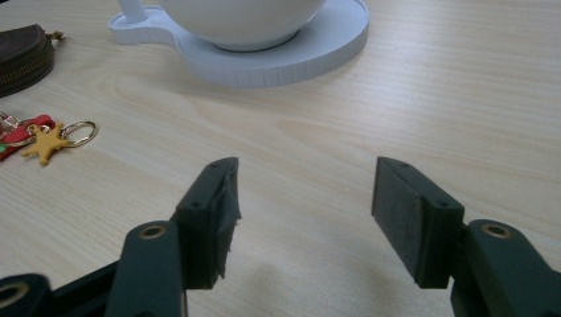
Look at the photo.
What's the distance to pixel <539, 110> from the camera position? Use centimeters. 15.9
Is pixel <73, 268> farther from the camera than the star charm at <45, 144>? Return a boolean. false
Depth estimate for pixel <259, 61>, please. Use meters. 0.202
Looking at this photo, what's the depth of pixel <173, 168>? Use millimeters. 159
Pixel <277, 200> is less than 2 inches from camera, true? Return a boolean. false
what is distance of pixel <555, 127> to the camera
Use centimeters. 14.9
